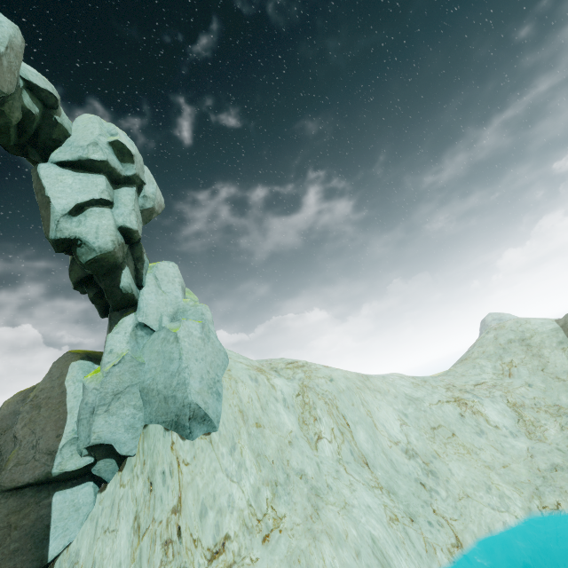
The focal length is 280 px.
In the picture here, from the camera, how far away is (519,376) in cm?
1783

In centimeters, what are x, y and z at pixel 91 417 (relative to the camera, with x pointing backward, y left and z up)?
(-1422, 962, -669)

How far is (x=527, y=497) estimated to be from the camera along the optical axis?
40.8ft

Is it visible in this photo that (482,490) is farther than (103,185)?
No

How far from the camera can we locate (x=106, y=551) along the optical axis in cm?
1266

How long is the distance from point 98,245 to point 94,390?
24.4 feet

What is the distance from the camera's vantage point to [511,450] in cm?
1432

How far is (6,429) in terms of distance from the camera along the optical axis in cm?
1580

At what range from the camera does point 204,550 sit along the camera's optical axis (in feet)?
38.7

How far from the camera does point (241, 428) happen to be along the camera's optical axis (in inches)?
597

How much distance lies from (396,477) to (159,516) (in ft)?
36.6

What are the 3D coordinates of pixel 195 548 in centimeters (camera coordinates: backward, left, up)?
(-1181, 367, -1102)

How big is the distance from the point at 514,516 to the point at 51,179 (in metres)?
27.0

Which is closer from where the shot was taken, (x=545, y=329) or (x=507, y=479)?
(x=507, y=479)

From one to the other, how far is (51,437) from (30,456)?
3.94 ft

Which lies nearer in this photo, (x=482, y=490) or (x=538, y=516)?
(x=538, y=516)

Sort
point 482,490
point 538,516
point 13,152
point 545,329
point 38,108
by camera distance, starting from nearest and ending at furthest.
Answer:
point 538,516 → point 482,490 → point 38,108 → point 13,152 → point 545,329

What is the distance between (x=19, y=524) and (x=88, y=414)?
5.30m

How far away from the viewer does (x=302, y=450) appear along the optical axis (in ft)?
47.2

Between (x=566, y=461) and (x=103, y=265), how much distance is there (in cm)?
2439

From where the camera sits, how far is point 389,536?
37.6 ft

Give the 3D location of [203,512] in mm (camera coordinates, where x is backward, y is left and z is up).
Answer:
(-12625, 3571, -10159)

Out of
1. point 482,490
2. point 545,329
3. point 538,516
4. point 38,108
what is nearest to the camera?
point 538,516
